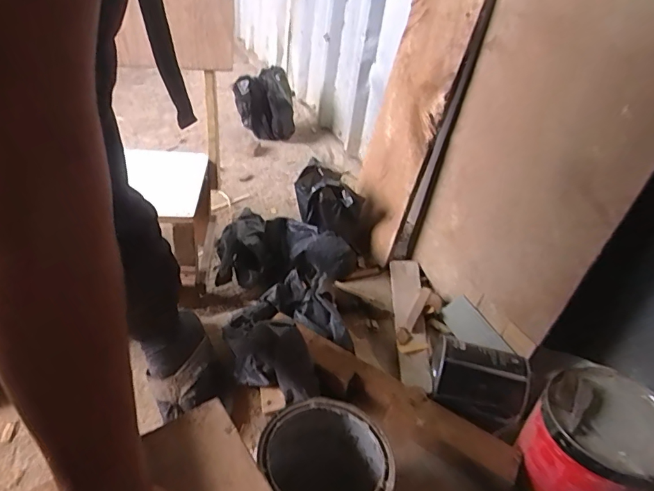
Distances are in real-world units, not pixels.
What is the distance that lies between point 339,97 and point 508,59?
851mm

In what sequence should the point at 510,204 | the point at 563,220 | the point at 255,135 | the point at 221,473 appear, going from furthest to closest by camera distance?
the point at 255,135
the point at 510,204
the point at 563,220
the point at 221,473

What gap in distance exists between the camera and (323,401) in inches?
21.68

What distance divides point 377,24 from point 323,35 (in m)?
0.360

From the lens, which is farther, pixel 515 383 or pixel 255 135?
pixel 255 135

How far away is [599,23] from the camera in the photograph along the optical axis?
642mm

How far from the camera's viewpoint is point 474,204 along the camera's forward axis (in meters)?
0.894

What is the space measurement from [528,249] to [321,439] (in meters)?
0.472

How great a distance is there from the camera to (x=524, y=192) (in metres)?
0.800

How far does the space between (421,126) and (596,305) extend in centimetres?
54.8

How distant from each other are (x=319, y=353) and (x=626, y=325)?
0.642 metres

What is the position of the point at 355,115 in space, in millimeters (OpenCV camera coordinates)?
(87, -412, 1480)

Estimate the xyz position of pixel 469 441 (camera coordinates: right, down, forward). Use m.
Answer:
(0.197, 0.274, 0.632)

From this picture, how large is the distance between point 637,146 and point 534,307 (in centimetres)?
28.2

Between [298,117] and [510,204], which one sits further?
[298,117]

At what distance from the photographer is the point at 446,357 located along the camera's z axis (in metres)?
0.691

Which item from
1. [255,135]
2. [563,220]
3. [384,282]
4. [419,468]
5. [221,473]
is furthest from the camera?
[255,135]

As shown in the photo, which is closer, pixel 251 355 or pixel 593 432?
pixel 593 432

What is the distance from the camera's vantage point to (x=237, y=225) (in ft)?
3.308

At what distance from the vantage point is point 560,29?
0.708m

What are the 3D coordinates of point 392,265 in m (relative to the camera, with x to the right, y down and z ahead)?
(0.144, 0.046, 1.018)

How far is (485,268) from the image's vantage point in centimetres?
86.6

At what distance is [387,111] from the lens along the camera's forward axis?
1.009 meters
